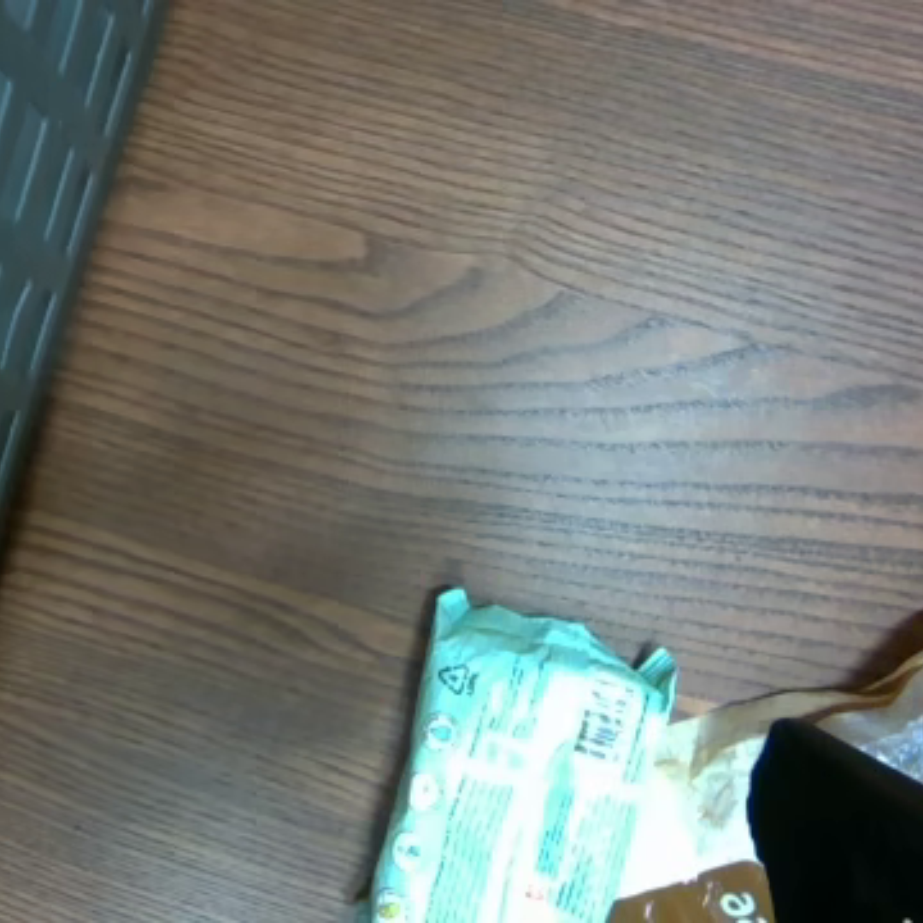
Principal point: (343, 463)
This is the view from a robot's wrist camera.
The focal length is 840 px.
Where is the teal packet located with respect to the camera? Answer as x, y, z in centimetres, with axes x forward, y right, z up.

25.7, 6.1, -7.9

